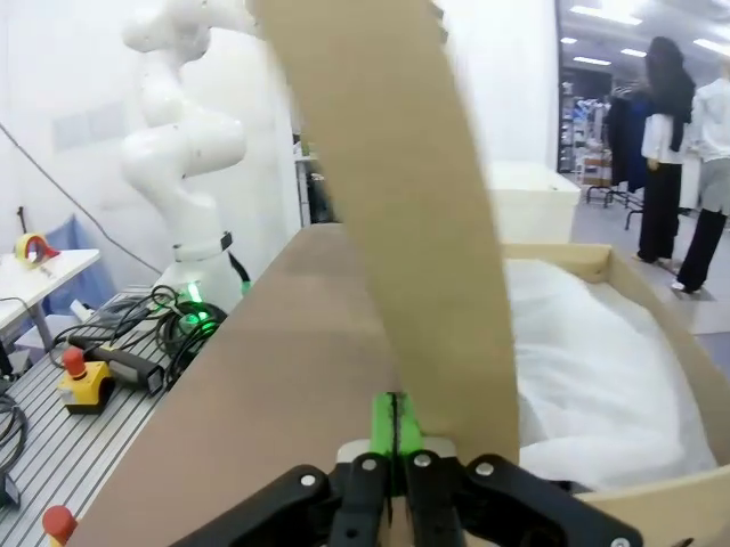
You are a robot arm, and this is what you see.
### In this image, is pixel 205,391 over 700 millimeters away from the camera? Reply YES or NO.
NO

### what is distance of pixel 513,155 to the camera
230.2 centimeters

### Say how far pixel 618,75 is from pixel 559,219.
477.8 centimeters

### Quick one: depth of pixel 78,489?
41.6 centimeters

